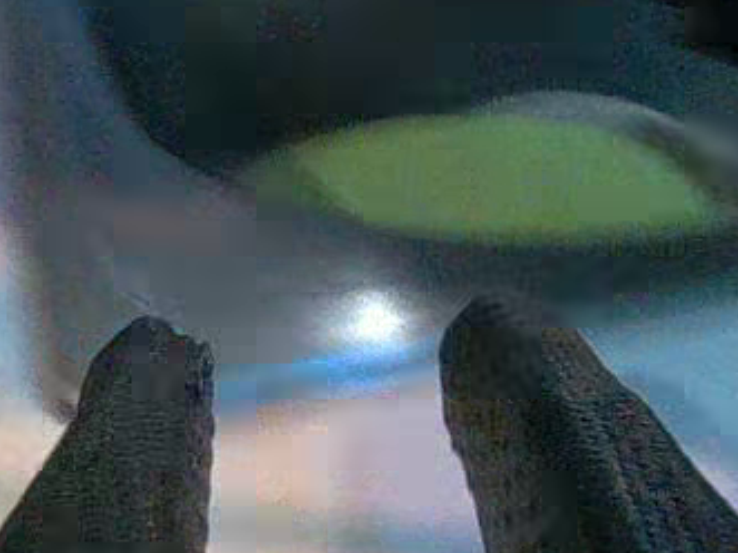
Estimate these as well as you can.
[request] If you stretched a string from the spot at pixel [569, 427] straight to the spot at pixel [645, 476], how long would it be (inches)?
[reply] 0.3
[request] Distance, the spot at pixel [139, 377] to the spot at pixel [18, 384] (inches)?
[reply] 3.7
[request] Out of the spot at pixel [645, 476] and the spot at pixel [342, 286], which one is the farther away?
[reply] spot at pixel [342, 286]
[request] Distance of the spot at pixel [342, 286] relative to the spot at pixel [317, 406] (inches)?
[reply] 1.6
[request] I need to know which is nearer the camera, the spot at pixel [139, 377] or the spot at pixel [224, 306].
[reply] spot at pixel [139, 377]
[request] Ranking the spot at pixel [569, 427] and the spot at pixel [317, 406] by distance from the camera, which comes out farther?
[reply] spot at pixel [317, 406]
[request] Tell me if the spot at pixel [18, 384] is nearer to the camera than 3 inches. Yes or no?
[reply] No
